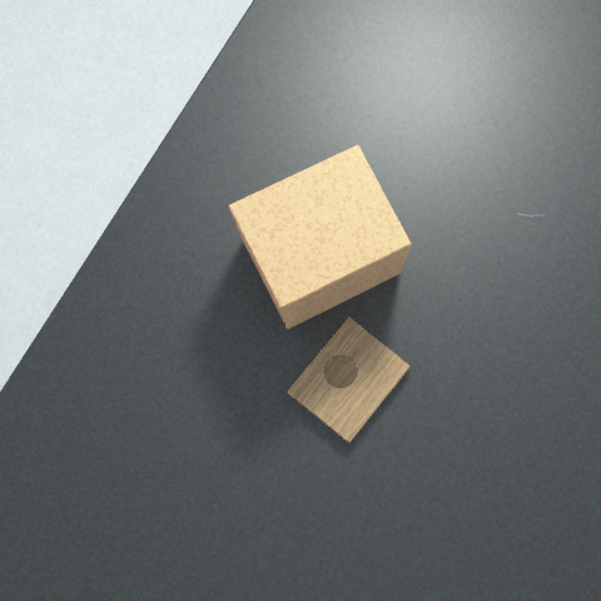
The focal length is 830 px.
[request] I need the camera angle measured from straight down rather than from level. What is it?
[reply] approximately 11°
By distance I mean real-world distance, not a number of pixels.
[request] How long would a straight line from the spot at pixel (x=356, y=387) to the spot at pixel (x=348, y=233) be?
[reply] approximately 125 mm
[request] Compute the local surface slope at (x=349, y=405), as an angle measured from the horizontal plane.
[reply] approximately 0°
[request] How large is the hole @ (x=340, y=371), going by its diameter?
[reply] approximately 25 mm
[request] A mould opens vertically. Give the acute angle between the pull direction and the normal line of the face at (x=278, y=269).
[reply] approximately 0°
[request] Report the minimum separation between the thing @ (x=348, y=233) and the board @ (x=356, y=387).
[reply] approximately 14 mm
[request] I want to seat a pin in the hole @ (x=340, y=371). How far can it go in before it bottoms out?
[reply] approximately 8 mm
